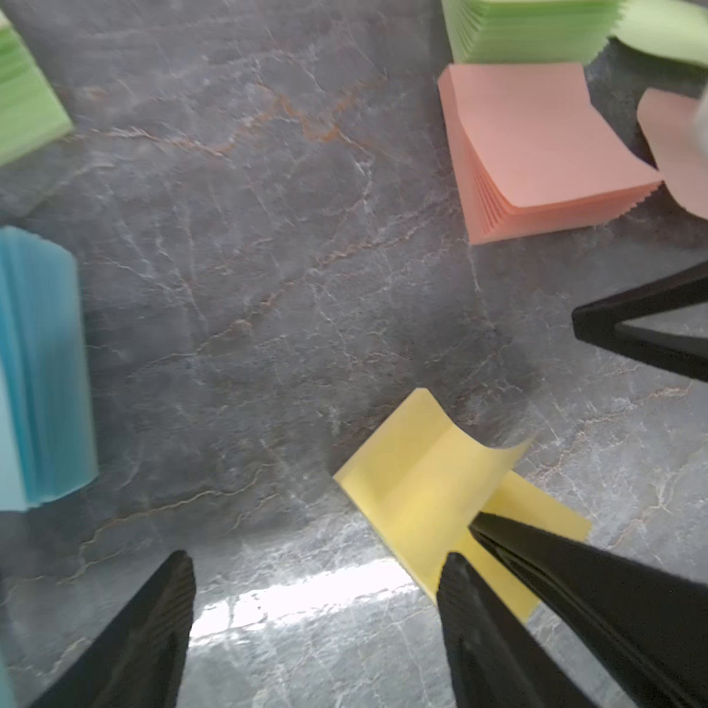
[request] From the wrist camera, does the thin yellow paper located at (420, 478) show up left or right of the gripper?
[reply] Right
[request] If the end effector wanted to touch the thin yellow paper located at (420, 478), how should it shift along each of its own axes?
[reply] Right by 1.7 inches, then down by 1.0 inches, then forward by 2.3 inches
